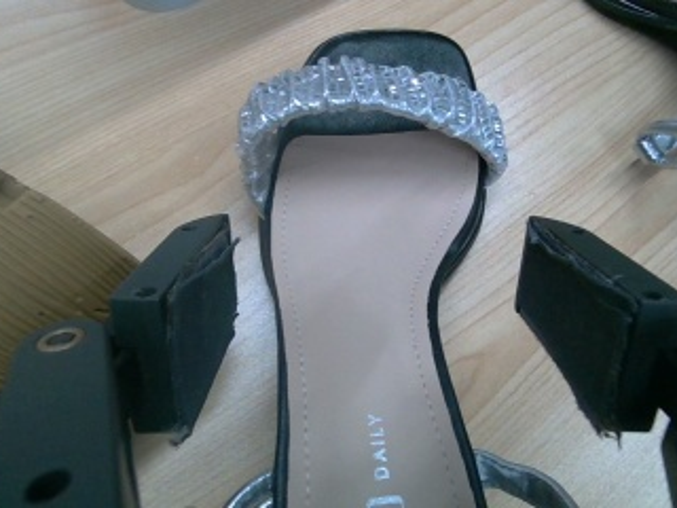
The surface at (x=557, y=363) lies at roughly 9.4 cm from the camera.
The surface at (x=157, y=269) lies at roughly 8.0 cm from the camera.
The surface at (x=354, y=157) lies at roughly 17.5 cm from the camera.
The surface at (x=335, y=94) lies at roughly 14.7 cm from the camera.
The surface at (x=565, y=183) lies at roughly 19.6 cm from the camera.
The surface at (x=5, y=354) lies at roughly 9.0 cm from the camera.
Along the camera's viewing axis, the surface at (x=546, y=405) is 16.3 cm out.
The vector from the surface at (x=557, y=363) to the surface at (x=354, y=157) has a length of 10.8 cm.
